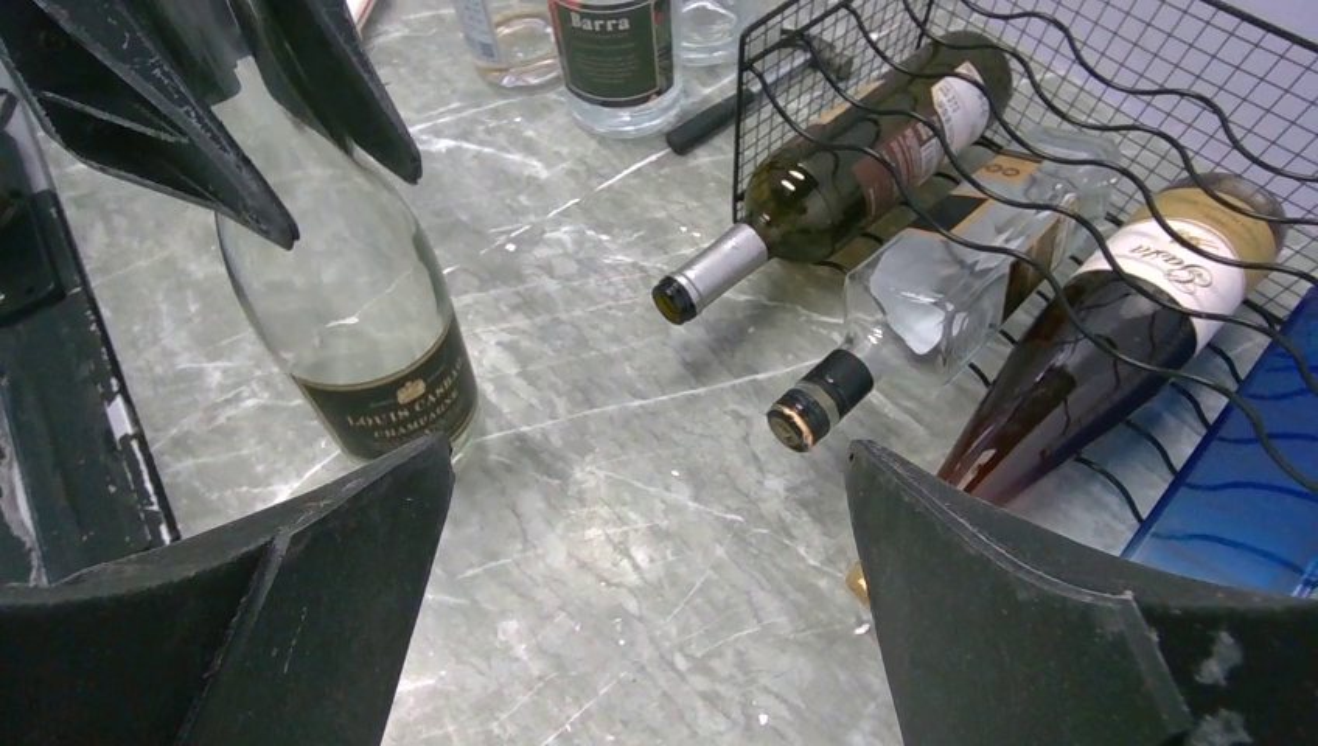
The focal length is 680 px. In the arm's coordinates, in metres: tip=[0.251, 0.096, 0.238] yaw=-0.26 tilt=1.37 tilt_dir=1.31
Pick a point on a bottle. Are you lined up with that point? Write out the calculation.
Bottle: at (821, 190)
Where the gripper would land if lowered straight down: (674, 619)
Error right in the picture ≈ 0.090 m
Error up in the picture ≈ 0.229 m
Picture right, in the arm's axes = (cos(yaw), sin(yaw)) = (cos(-0.26), sin(-0.26)) = (0.966, -0.257)
Picture up, in the arm's axes = (-sin(yaw), cos(yaw)) = (0.257, 0.966)
Move = error right * picture right + error up * picture up = 0.090 * (0.966, -0.257) + 0.229 * (0.257, 0.966) = (0.146, 0.198) m
Goal = tip + move = (0.251, 0.096) + (0.146, 0.198) = (0.397, 0.294) m
Length of the move = sqrt(0.146^2 + 0.198^2) = 0.246 m
Lined up (within 0.02 m)? 0.246 >= 0.02, so no
